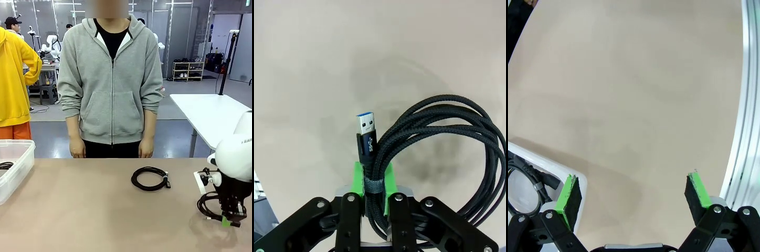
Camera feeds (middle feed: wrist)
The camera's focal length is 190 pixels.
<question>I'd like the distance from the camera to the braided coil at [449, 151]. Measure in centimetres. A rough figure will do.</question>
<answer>19 cm.</answer>
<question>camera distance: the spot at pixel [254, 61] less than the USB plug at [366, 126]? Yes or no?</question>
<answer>No.</answer>
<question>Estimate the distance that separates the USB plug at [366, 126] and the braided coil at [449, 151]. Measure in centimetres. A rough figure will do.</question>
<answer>10 cm.</answer>
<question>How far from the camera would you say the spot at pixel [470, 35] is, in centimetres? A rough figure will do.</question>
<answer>15 cm.</answer>
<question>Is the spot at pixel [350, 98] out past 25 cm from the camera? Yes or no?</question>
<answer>No.</answer>
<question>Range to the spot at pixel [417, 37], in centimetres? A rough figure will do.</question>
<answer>15 cm.</answer>
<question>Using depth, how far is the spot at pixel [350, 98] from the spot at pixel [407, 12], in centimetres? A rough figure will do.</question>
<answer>9 cm.</answer>
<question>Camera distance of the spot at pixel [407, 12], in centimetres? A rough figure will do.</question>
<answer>14 cm.</answer>
